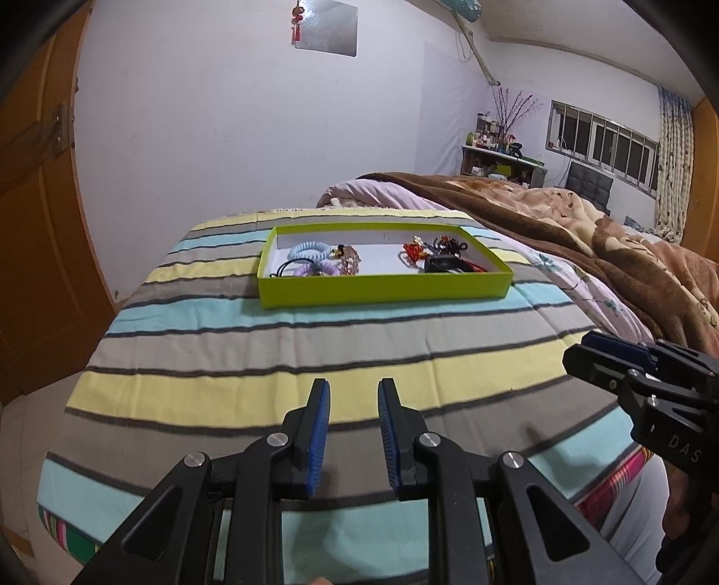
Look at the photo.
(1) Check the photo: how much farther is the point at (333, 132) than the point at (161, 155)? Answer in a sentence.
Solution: The point at (333, 132) sits deeper in the scene than the point at (161, 155), by 472 mm.
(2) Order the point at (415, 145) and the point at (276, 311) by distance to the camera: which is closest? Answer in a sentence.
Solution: From the camera's viewpoint, the closer of the point at (415, 145) and the point at (276, 311) is the point at (276, 311).
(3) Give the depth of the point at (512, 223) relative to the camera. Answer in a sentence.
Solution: The range from the camera to the point at (512, 223) is 688 mm.
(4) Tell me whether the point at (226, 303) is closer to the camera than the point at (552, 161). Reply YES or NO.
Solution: YES.
